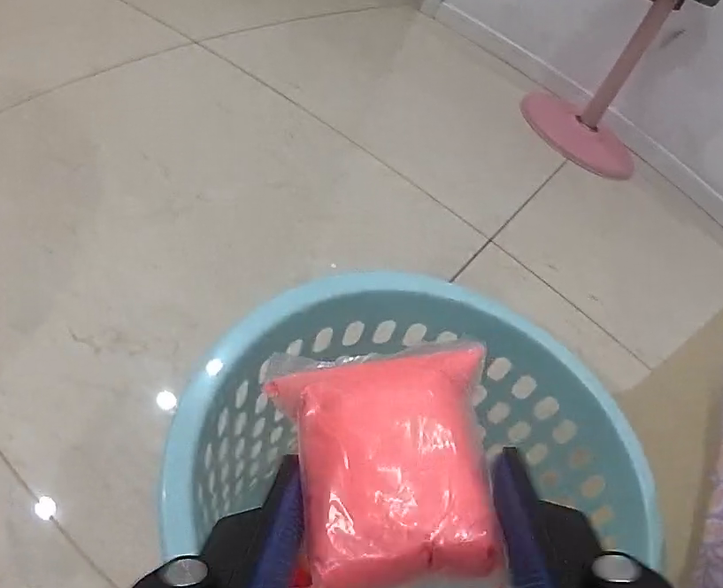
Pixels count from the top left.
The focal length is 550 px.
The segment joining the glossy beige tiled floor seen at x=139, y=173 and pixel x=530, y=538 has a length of 84 centimetres.
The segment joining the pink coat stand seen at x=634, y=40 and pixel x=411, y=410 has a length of 144 centimetres.
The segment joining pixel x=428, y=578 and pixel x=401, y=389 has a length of 4 centimetres.
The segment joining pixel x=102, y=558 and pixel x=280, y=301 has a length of 36 centimetres.
